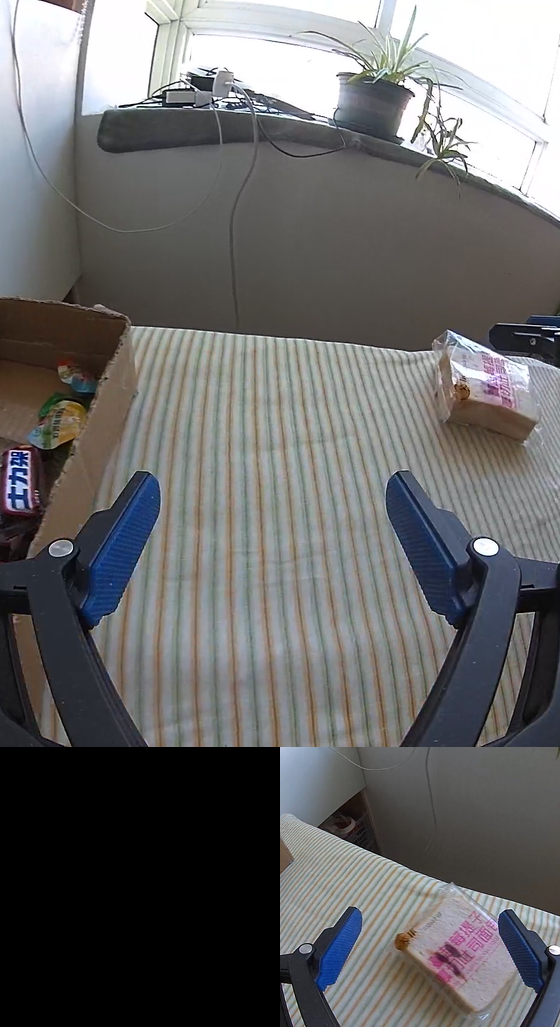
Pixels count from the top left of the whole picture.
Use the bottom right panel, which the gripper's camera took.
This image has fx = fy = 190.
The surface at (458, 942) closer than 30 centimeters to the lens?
yes
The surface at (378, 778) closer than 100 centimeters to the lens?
yes
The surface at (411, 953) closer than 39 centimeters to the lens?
yes
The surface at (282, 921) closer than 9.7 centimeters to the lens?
no
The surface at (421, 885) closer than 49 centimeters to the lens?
yes
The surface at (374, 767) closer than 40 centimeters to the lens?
no
